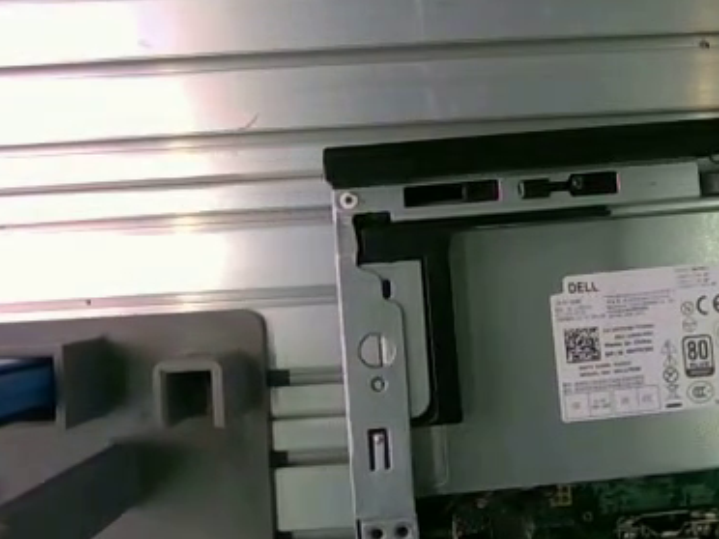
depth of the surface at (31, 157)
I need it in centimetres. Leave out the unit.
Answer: 40.0
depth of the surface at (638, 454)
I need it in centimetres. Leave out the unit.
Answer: 21.7
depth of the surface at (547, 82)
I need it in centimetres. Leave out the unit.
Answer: 37.5
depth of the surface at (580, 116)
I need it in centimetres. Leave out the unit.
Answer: 37.4
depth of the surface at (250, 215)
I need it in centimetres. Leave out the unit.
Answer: 38.9
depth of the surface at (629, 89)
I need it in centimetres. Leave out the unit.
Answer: 37.1
